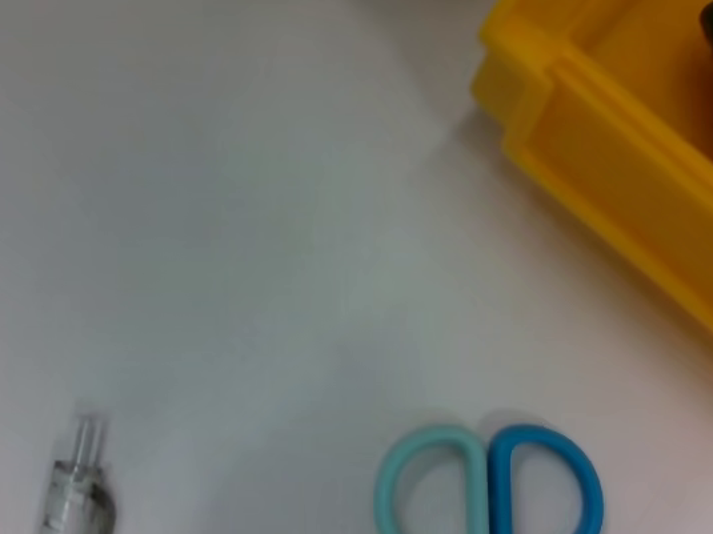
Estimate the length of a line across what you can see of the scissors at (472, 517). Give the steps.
True span ≈ 5.2 cm
Edges: (375, 517), (603, 517)
Apparent span = 603 − 375 = 228 px
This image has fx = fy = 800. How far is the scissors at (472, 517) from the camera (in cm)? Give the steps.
Depth = focal length × true span / apparent span = 800 × 5.2 / 228 = 18.2 cm
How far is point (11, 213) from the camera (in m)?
0.200
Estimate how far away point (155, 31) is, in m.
0.209
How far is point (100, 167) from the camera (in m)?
0.202
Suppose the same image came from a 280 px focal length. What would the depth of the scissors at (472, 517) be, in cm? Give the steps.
Depth = focal length × true span / apparent span = 280 × 5.2 / 228 = 6.4 cm
